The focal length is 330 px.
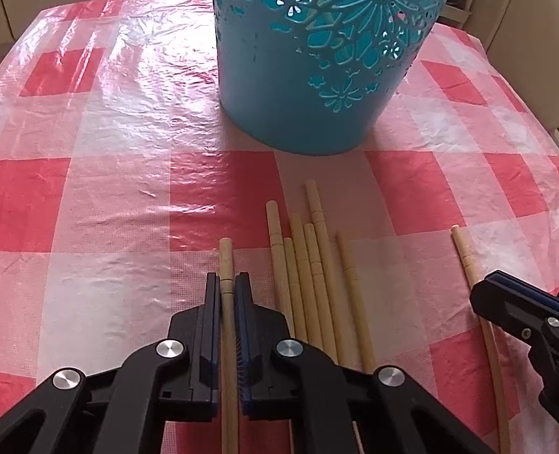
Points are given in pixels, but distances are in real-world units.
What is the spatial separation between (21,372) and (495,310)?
20.7 centimetres

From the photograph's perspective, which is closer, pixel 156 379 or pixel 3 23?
pixel 156 379

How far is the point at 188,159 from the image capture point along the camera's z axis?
0.161 m

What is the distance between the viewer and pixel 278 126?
0.535 ft

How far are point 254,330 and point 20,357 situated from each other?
96 millimetres

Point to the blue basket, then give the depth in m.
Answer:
(332, 11), 0.101 m

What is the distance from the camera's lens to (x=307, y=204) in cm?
16.2

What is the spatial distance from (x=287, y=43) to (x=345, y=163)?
7.9 cm

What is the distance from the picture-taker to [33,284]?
111 mm

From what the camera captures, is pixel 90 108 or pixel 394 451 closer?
pixel 394 451

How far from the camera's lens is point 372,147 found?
192mm

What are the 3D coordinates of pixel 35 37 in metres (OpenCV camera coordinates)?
(-0.198, -0.158, 0.187)

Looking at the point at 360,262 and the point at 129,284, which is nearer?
the point at 129,284

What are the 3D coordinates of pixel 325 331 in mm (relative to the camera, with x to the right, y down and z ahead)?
(19, 42, 129)

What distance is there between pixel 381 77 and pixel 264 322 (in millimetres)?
114

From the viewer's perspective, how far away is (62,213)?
13.0cm

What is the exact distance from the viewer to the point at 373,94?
5.73 inches

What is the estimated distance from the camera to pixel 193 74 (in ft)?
0.644
